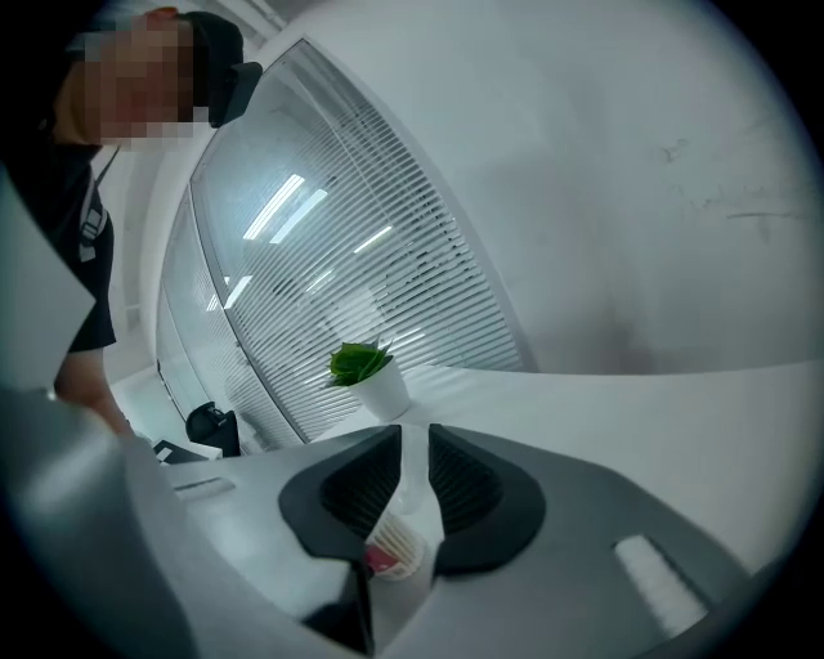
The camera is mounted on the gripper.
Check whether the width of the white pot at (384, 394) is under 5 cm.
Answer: no
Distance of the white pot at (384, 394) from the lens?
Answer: 33.7 cm
